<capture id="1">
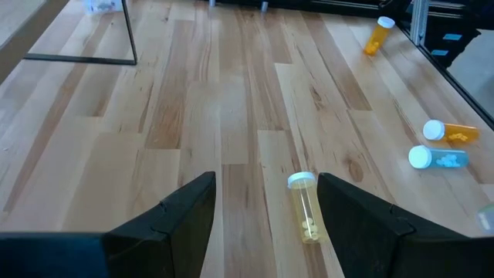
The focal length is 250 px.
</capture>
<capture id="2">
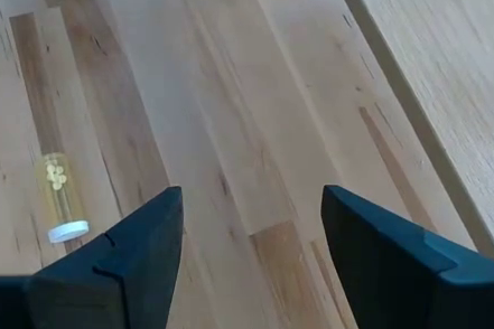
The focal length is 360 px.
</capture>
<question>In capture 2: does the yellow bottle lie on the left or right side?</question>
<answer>left</answer>
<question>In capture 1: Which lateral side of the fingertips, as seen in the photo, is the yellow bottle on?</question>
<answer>right</answer>
